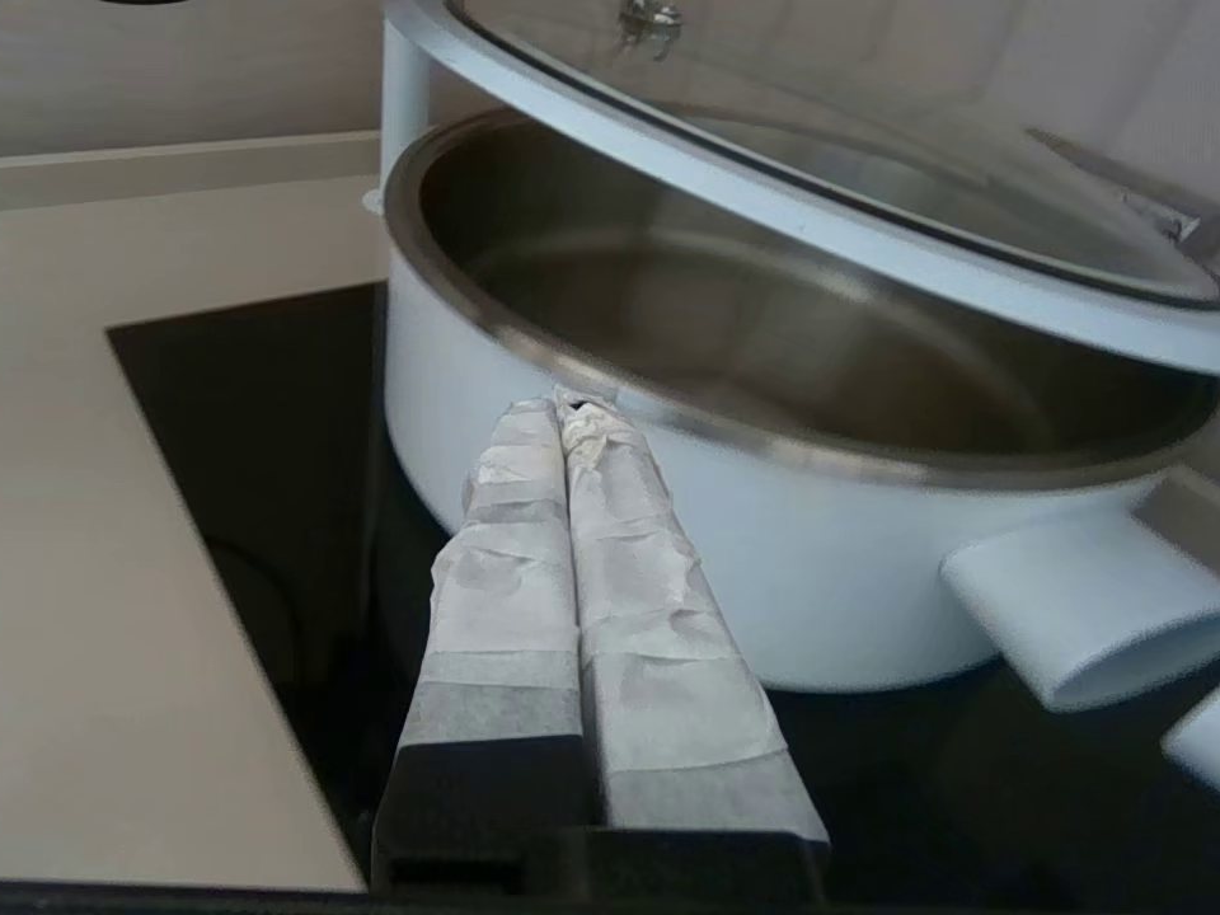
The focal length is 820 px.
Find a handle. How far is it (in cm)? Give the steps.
Position in the image: (1108, 614)
Endpoints: (1068, 518), (1143, 691)
Span in the image = √((1143 - 1068)² + (691 - 518)²) = 189 px
True span ≈ 5.4 cm
Distance = focal length × true span / span in the image = 820 × 5.4 / 189 = 23.4 cm
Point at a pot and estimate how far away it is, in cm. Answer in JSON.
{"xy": [583, 294], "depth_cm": 47.1}
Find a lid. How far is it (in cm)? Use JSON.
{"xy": [916, 188], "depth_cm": 39.5}
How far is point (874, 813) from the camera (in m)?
0.255
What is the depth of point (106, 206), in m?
0.538
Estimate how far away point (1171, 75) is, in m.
0.390
